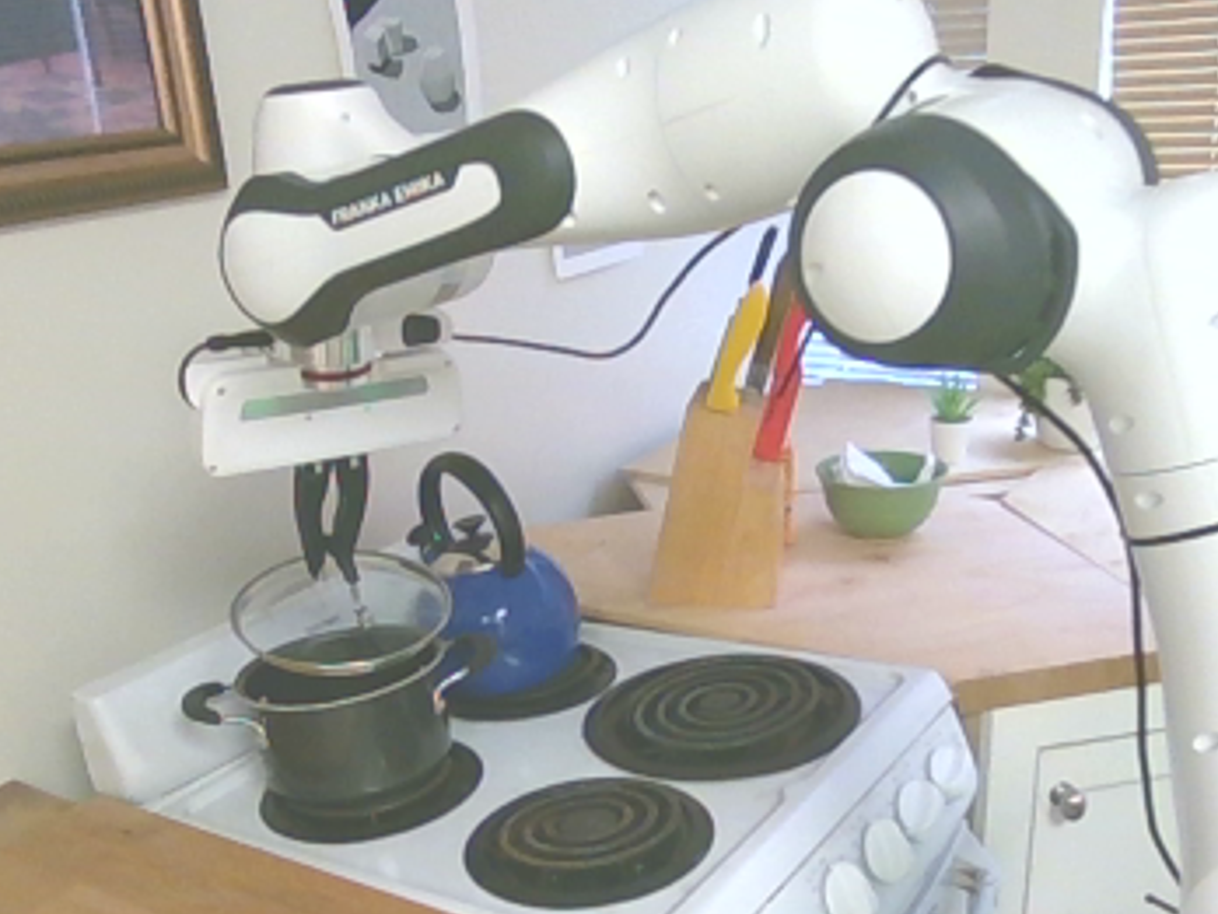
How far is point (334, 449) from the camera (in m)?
1.013
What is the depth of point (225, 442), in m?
0.968
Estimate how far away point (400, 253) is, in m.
0.752
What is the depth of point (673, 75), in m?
0.662
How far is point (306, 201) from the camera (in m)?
0.774
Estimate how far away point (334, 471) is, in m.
1.032
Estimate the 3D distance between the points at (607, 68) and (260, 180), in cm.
22.3
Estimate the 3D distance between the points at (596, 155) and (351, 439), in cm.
37.4
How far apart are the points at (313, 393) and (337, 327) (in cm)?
16.7
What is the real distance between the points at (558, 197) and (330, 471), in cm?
38.9
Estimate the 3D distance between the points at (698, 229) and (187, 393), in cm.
40.1
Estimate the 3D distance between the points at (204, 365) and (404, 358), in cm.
13.8
